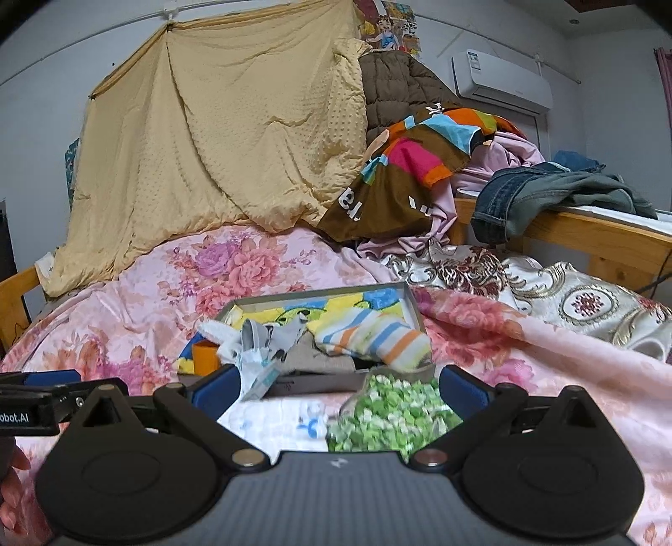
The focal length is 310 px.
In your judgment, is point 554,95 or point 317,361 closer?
point 317,361

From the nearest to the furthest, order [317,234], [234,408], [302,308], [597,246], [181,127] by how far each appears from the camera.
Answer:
[234,408]
[597,246]
[302,308]
[317,234]
[181,127]

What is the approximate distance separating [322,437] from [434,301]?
1.035 feet

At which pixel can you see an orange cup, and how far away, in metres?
[204,357], 0.387 metres

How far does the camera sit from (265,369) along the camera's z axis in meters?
0.313

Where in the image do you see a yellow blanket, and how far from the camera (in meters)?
[235, 147], 0.991 meters

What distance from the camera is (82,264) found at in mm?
692

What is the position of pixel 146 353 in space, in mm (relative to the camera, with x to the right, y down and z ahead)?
(-327, 104, 446)

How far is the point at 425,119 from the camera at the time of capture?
761mm

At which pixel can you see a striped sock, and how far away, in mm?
(378, 336), 355 mm

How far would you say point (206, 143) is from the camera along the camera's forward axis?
3.102 feet

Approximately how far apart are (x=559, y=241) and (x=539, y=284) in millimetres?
118

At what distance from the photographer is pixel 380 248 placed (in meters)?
0.735

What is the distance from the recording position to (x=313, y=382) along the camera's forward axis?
14.16 inches

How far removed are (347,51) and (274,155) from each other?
1.525ft

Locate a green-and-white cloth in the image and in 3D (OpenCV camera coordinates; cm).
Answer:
(391, 416), at (4.7, 11.6, 27.1)

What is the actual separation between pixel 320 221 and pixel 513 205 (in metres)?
0.505

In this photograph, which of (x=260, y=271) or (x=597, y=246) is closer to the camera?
(x=597, y=246)

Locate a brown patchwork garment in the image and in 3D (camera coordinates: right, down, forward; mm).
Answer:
[412,168], at (168, -287, 674)

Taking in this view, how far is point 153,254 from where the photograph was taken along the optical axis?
0.778 m

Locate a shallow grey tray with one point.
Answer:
[319,294]

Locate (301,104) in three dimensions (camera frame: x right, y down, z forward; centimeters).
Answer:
(-14.8, -71.5, 103.0)

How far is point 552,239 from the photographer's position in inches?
16.98
